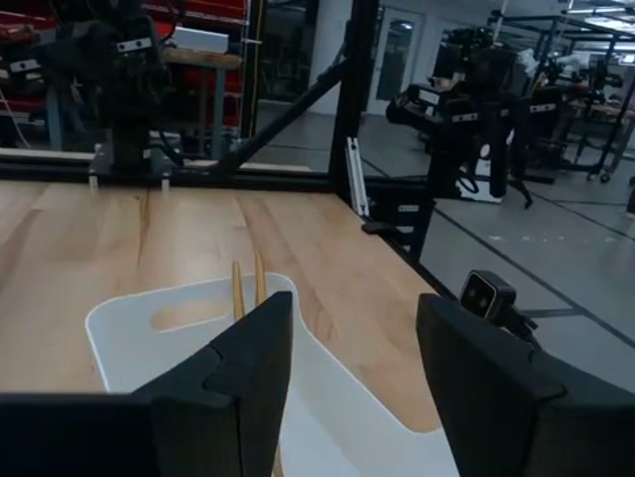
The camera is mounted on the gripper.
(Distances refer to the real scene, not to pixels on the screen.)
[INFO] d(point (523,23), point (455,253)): 3.761 m.
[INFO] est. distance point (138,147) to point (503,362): 0.714 m.
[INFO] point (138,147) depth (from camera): 0.687 m.
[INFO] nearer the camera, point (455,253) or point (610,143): Point (455,253).
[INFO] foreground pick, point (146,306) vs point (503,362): Point (503,362).
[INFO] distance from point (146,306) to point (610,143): 6.033 m.
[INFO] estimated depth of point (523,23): 5.062 m.
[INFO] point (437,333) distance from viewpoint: 0.091 m.
